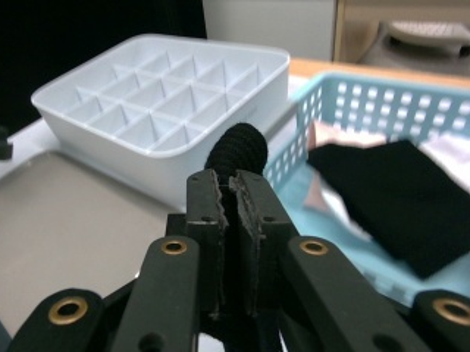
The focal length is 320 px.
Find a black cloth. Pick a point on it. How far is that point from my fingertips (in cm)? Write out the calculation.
Where the fingertips would meet: pixel (221, 194), depth: about 11.2 cm
Black cloth: pixel (413, 209), depth: about 24.9 cm
Forward = object depth - fingertip depth = 24.9 - 11.2 = 13.7 cm
Right of the fingertips: about 16.2 cm
Down from the fingertips: about 1.9 cm
Straight-line distance = sqrt(forward^2 + right^2 + down^2) = sqrt(13.7^2 + 16.2^2 + 1.9^2) = 21.3 cm
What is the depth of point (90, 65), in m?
0.52
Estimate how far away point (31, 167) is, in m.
0.46
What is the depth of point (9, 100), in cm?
121.3
